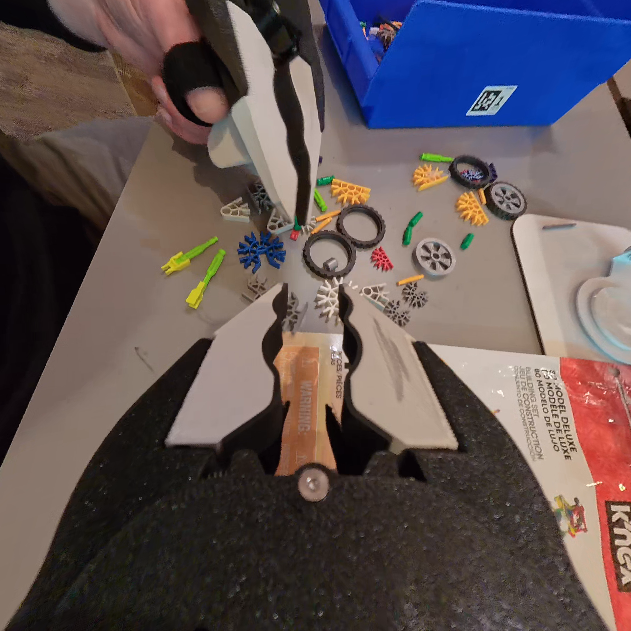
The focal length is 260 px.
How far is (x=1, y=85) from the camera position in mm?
1089

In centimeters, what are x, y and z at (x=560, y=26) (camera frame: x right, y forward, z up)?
(20.7, 22.4, 24.4)

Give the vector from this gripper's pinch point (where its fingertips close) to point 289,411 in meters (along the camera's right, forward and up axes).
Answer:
(-0.017, 0.016, -0.076)

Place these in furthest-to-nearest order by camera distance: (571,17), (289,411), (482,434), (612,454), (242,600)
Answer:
(571,17) > (612,454) > (289,411) > (482,434) > (242,600)

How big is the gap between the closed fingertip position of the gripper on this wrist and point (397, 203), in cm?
16.4

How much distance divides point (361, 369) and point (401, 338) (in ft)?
0.076

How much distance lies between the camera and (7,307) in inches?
6.54

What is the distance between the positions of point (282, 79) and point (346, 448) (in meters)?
0.228

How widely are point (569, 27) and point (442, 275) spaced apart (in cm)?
23.4

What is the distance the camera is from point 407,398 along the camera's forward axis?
7.4cm

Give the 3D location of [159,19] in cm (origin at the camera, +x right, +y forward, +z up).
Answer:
(-8.1, 13.6, 15.2)

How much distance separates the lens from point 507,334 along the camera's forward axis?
0.230 m

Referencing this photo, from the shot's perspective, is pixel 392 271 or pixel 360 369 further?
pixel 392 271

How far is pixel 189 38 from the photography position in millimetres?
137

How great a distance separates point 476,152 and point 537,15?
0.350 ft

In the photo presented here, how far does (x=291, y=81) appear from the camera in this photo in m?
0.156

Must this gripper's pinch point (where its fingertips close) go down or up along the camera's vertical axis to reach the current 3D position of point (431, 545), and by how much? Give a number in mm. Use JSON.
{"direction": "down", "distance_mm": 53}

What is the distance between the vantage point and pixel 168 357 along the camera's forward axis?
0.181 meters

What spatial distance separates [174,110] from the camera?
182 millimetres

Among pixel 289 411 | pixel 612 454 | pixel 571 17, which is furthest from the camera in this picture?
pixel 571 17

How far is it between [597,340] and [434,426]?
0.902 feet

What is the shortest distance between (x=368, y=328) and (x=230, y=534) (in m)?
0.074

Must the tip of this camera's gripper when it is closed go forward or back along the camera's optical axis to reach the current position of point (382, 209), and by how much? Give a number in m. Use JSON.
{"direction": "forward", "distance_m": 0.101}

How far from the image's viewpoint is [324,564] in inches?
1.65

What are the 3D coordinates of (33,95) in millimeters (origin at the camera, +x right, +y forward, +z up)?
(-1175, 1101, 915)

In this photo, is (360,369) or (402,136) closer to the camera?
(360,369)

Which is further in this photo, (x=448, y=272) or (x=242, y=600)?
(x=448, y=272)
